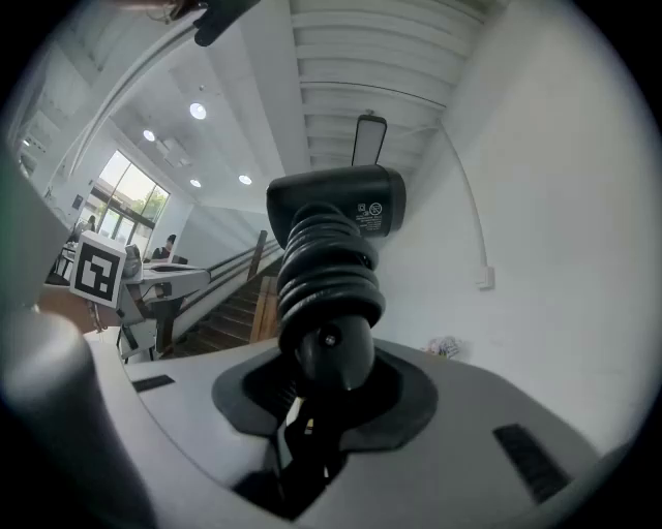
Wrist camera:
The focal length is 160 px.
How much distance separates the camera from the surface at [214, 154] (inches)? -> 82.9
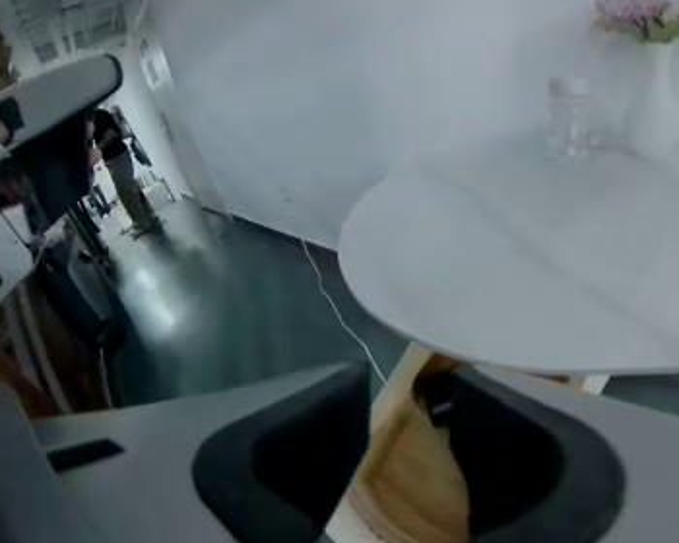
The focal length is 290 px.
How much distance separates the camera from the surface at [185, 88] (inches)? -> 78.0
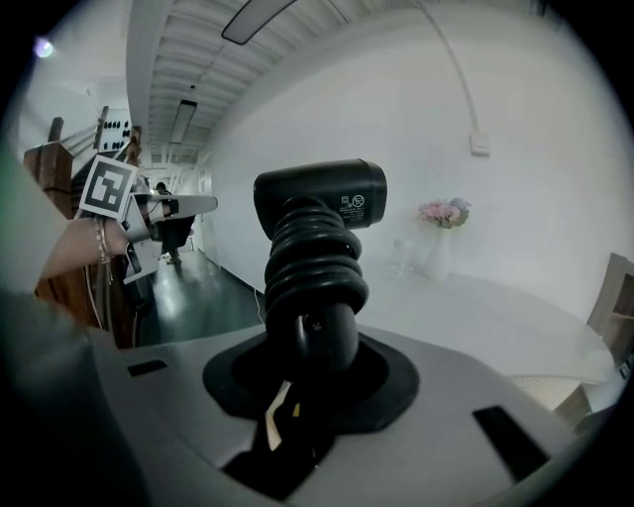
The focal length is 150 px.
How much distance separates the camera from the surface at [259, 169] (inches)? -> 48.8
